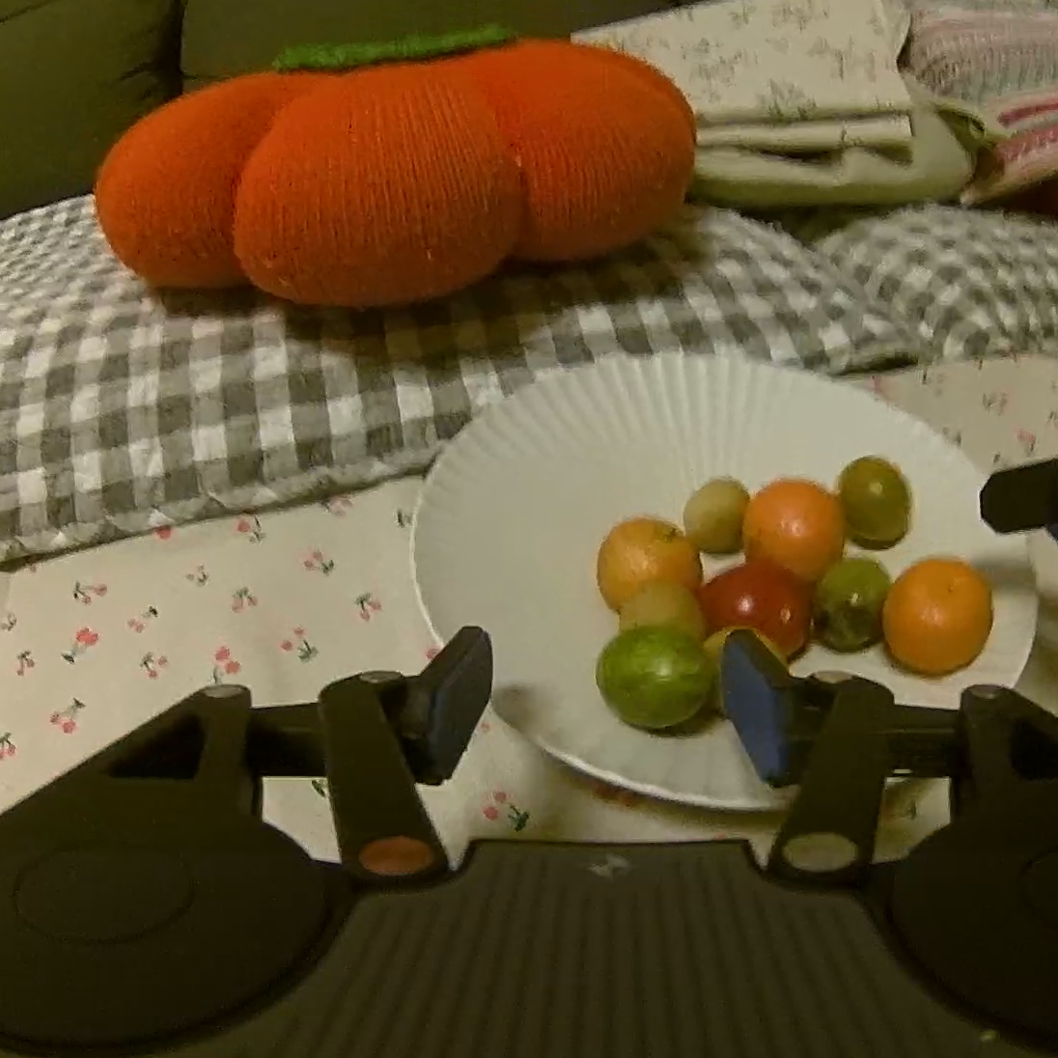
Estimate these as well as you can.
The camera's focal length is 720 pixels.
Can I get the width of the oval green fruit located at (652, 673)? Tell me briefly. 3 centimeters or so.
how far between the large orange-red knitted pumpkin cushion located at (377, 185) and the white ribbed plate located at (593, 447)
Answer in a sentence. It's about 14 centimeters.
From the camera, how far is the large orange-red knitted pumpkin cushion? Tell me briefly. Somewhere near 26 centimeters.
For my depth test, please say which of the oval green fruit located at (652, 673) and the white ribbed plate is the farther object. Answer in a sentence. I'd go with the white ribbed plate.
